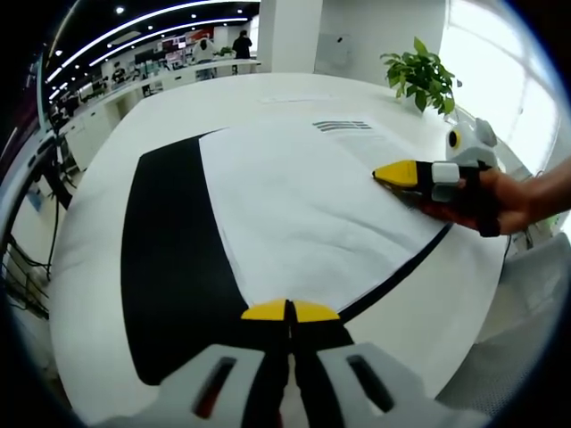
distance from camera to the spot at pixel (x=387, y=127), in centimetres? Roughly 37.6 cm.
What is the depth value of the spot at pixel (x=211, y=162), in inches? Depth: 8.7 in.
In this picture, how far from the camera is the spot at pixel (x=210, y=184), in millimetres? Close to 194 mm.
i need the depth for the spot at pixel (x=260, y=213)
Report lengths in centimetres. 17.0 cm, roughly.
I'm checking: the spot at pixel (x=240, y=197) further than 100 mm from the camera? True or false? True
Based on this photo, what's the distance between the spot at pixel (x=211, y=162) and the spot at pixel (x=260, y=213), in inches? Straight line: 4.3 in.
